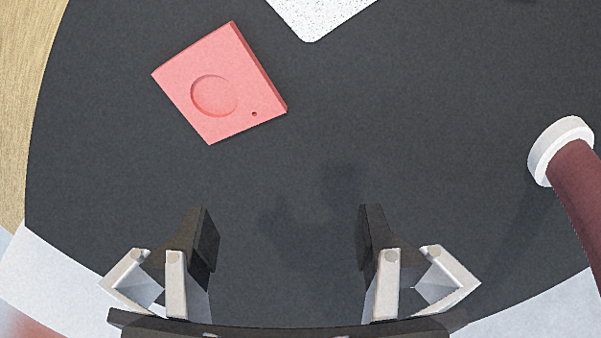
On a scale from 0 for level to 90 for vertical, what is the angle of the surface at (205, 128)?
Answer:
Approximately 0°.
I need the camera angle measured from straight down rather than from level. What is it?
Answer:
Approximately 45°.
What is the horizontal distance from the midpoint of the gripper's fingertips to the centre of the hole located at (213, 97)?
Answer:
Approximately 6.9 cm.
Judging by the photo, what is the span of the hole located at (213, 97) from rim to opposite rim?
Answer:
Approximately 4.0 cm.
